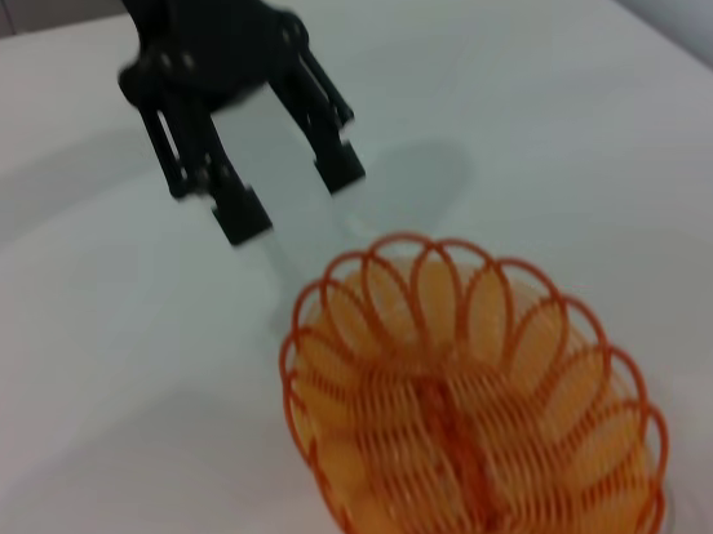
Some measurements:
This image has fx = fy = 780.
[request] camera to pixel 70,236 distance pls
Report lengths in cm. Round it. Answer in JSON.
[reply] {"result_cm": 47}
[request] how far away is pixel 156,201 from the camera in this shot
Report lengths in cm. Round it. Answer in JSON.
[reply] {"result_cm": 49}
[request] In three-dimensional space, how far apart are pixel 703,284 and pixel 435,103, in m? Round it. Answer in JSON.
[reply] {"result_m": 0.23}
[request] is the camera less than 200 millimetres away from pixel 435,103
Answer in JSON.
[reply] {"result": false}
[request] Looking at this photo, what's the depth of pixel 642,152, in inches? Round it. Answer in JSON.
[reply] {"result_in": 20}
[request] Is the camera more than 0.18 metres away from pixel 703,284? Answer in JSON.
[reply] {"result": true}
